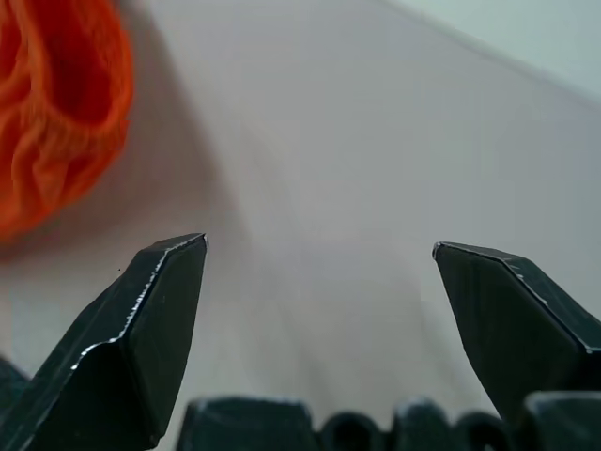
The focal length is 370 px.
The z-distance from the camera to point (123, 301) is 6.1 centimetres.
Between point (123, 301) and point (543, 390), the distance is 7.2 centimetres.
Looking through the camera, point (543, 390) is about 6.2 centimetres away.
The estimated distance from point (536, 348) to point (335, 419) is 3.7 centimetres.
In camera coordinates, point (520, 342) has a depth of 6.7 centimetres.
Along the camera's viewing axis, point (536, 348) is 6.3 centimetres out.
